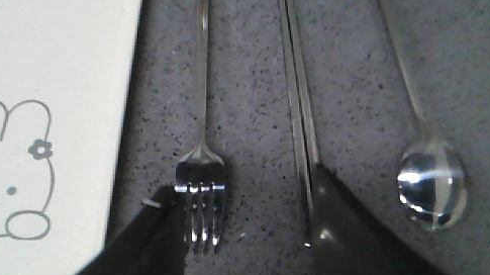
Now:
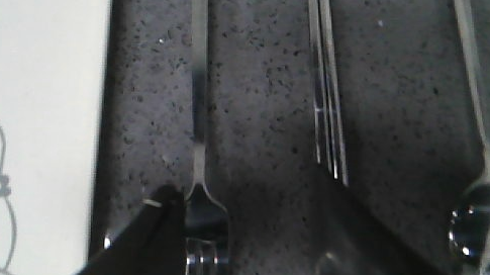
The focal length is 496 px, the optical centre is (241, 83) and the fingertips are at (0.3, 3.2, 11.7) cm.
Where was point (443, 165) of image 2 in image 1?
[390, 137]
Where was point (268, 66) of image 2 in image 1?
[253, 69]
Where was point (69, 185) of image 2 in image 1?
[98, 149]
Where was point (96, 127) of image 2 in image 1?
[122, 108]
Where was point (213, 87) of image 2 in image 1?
[211, 82]
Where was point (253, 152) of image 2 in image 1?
[242, 128]
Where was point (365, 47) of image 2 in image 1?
[325, 56]
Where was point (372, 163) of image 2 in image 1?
[335, 136]
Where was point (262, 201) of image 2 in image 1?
[250, 164]
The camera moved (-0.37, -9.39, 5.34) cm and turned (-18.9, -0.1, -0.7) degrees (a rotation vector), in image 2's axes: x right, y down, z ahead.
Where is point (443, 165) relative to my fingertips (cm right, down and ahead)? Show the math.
Match in image 1: (390, 137)
Lens distortion: small
With the camera's turn undone = (390, 137) rotated by (18.9, 0.1, 0.7) degrees = (394, -27)
Disparity in y = -27 - 165 = -192 px
Pixels from centre = -27 - 83 = -110 px
Depth = (focal length * move down - pixels from centre * move ahead) / disparity = (496 * (-9.39) - (-110) * 5.34) / (-192) = (-4657.44 - (-587.4)) / (-192) = -4070.04 / (-192) = 21.2 cm
Right of the camera = (x - centre x) * depth / focal length = (443 - 241) * 21.2 / 496 = 8.6 cm
Down from the camera = (y - centre y) * depth / focal length = (165 - 83) * 21.2 / 496 = 3.5 cm
Offset = (right, down, depth) - fingertips = (8.6, 3.5, 21.2) - (0.3, 3.2, 11.7) = (8.3, 0.3, 9.5) cm
Would the fingertips close on that exact spot? no
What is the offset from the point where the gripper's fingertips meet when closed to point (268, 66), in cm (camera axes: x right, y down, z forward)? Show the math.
Match in image 1: (253, 69)
Lens distortion: small
With the camera's turn undone = (253, 69) rotated by (18.9, 0.1, 0.7) degrees = (256, -102)
Disparity in y = -102 - 66 = -168 px
Pixels from centre = -102 - 83 = -185 px
Depth = (focal length * move down - pixels from centre * move ahead) / disparity = (496 * (-9.39) - (-185) * 5.34) / (-168) = (-4657.44 - (-987.9)) / (-168) = -3669.54 / (-168) = 21.8 cm
Right of the camera = (x - centre x) * depth / focal length = (268 - 241) * 21.8 / 496 = 1.2 cm
Down from the camera = (y - centre y) * depth / focal length = (66 - 83) * 21.8 / 496 = -0.7 cm
Offset = (right, down, depth) - fingertips = (1.2, -0.7, 21.8) - (0.3, 3.2, 11.7) = (0.9, -3.9, 10.1) cm
Would the fingertips close on that exact spot? no
